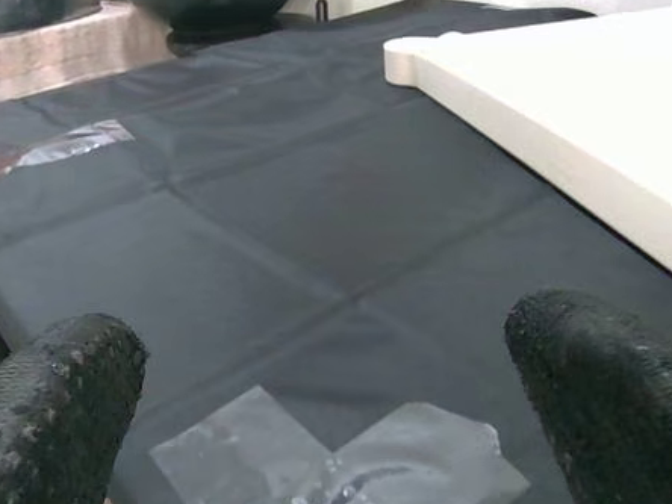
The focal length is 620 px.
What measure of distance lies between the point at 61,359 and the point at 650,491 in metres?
0.072

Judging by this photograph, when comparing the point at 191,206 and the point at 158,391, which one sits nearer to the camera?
the point at 158,391

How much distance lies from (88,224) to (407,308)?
0.224 m

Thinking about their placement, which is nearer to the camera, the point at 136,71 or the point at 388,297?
the point at 388,297

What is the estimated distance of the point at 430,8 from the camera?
40.14 inches

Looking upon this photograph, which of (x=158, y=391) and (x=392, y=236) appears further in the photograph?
(x=392, y=236)

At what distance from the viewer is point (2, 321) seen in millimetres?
323

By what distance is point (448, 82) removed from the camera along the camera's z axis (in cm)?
56.6

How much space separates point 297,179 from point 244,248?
0.334 feet

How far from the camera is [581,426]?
3.29 inches

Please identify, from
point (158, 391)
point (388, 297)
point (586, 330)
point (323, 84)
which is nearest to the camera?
point (586, 330)

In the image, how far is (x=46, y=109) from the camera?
0.656 m

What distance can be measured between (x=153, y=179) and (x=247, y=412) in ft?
0.869

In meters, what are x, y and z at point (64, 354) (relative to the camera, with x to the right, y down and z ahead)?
(-0.035, 0.013, 0.076)

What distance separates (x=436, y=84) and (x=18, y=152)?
1.266ft

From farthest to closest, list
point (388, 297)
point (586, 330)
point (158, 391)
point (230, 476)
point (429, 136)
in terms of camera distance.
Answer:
point (429, 136), point (388, 297), point (158, 391), point (230, 476), point (586, 330)

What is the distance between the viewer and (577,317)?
8.7 cm

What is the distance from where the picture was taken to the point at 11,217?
0.414m

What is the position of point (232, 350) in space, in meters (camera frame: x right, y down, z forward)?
(-0.047, 0.045, 0.273)

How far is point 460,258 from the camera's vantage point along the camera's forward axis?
1.104 ft

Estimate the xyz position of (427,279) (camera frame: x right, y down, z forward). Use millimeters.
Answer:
(46, 14, 319)

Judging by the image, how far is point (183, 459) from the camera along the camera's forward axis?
0.219 m

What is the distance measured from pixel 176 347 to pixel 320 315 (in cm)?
6.9
